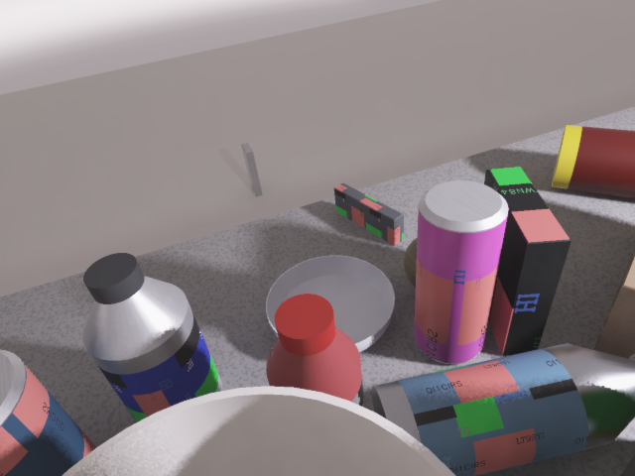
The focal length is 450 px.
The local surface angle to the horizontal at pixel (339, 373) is 62°.
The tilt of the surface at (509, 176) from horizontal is 0°.
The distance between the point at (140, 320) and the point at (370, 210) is 262 mm.
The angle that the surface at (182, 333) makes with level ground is 89°.
